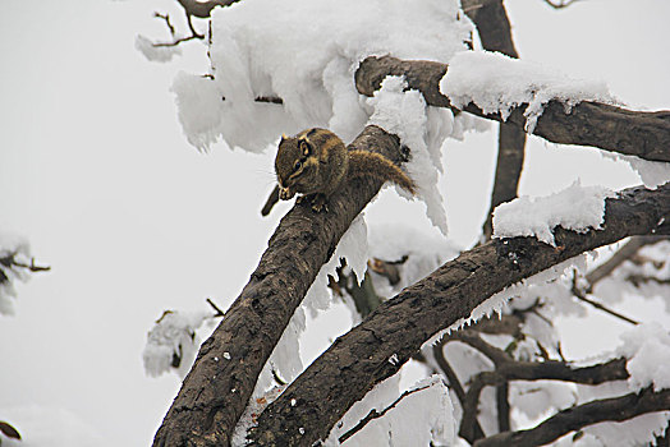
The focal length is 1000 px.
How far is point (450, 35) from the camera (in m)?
1.50
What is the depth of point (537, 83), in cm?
115.6
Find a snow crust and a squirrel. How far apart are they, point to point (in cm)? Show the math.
Snow crust: at (513, 86), depth ~ 116.9 cm
Squirrel: at (327, 166), depth ~ 114.3 cm
Offset in the image plane ~ 23.6 cm
Depth offset = 116.9 - 114.3 = 2.6 cm
Straight-line distance = sqrt(offset in the image plane**2 + depth offset**2) = sqrt(23.6**2 + 2.6**2) = 23.7 cm
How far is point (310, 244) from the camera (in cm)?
103.1
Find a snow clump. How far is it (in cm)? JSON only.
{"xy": [553, 213], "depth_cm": 113.2}
